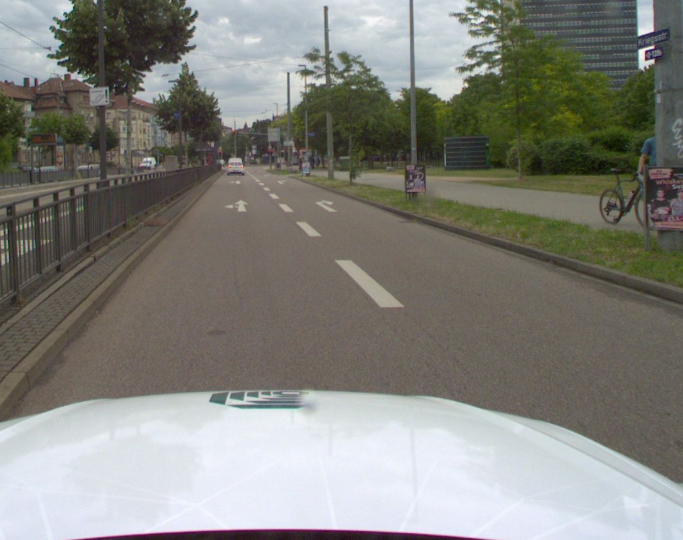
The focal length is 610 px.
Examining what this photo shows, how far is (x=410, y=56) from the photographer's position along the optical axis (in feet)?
62.1

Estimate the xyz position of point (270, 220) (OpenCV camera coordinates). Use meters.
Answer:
(-1.81, -1.19, 14.97)

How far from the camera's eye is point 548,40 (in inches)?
1007

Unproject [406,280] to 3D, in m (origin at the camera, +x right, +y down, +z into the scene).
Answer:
(0.74, 0.11, 7.78)

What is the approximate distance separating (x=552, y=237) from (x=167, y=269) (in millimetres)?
6478

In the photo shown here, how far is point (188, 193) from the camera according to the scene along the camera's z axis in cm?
2302

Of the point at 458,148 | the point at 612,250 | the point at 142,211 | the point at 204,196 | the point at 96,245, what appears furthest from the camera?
the point at 458,148

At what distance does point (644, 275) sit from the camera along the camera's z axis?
792 centimetres

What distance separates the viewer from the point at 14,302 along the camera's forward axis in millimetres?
5421

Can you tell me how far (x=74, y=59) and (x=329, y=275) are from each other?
787 cm

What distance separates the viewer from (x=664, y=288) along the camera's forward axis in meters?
7.34

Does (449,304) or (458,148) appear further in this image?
(458,148)

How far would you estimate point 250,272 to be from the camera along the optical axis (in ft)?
26.2

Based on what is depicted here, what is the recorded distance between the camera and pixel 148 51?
41.5ft

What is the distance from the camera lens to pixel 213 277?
7.62 meters

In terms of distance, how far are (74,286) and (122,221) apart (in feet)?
14.8

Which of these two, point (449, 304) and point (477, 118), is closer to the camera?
point (449, 304)

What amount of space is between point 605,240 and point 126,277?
24.5 ft

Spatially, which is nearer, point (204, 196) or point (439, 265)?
point (439, 265)

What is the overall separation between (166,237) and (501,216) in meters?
7.39

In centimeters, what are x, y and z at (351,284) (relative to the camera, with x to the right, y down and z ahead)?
(7, 15, 750)

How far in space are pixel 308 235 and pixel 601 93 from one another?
2058 centimetres

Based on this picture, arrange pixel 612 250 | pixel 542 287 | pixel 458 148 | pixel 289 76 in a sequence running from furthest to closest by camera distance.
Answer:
1. pixel 289 76
2. pixel 458 148
3. pixel 612 250
4. pixel 542 287
